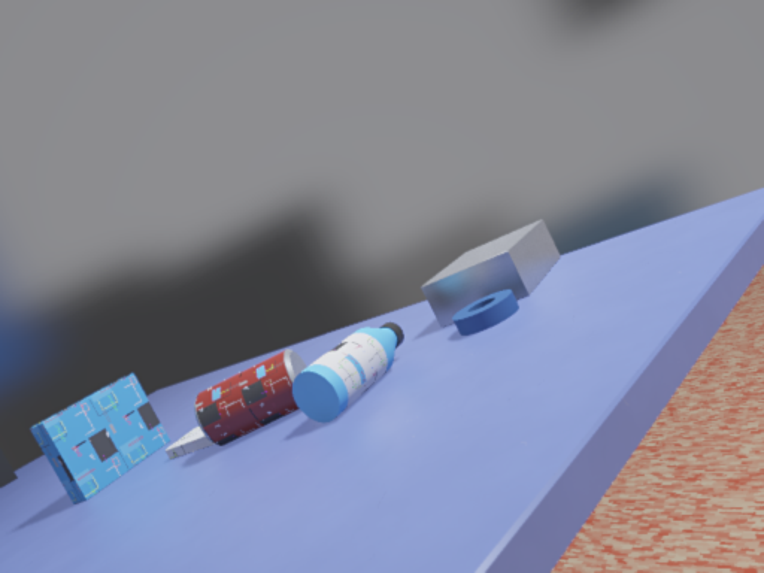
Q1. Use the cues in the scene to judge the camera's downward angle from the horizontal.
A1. approximately 5 deg

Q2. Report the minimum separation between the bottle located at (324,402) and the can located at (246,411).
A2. approximately 0.046 meters

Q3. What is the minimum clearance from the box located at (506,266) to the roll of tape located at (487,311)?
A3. approximately 0.011 meters

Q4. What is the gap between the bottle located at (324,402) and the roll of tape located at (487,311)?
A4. approximately 0.060 meters

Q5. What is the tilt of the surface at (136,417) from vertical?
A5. approximately 0 deg

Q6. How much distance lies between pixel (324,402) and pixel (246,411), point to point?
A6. approximately 0.136 meters

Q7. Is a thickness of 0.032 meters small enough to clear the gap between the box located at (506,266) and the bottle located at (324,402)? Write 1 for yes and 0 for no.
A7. 1

